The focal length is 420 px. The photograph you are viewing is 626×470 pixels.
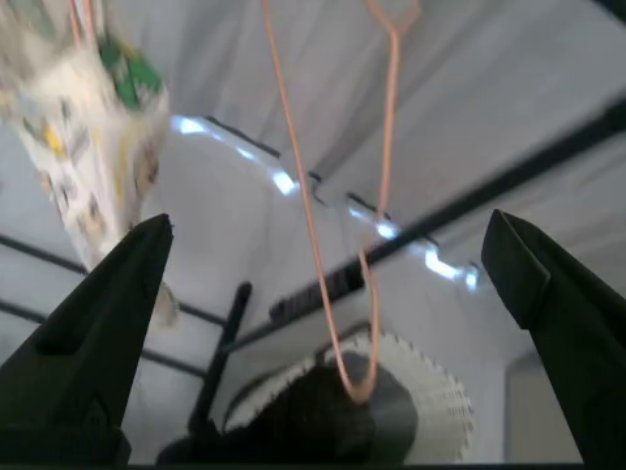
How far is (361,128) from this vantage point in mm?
1107

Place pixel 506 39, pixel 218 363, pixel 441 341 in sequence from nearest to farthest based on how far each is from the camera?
pixel 506 39
pixel 218 363
pixel 441 341

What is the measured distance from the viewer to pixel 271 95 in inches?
46.97

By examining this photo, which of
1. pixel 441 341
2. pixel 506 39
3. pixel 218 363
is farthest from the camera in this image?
pixel 441 341

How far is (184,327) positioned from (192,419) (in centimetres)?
23.1

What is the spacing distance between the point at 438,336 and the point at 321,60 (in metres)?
0.961

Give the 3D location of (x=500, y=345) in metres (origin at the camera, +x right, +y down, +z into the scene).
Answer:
(0.676, 0.399, 1.550)

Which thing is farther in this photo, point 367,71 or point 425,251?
point 425,251

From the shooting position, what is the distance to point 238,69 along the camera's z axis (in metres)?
1.141

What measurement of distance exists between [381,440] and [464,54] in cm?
90.5

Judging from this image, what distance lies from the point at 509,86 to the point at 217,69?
2.404 feet

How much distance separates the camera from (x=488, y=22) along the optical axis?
815 millimetres

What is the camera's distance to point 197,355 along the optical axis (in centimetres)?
109.7

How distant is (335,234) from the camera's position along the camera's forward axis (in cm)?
138.0

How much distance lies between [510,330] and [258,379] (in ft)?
3.271

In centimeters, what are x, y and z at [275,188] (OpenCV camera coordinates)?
(-12.0, -14.7, 133.3)

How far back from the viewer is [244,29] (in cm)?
104.5

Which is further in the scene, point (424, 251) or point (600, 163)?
point (424, 251)

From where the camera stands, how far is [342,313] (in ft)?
4.323

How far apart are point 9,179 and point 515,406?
167.8 centimetres

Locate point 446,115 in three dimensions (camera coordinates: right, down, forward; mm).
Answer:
(316, -285, 1015)

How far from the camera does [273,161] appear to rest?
4.410 ft
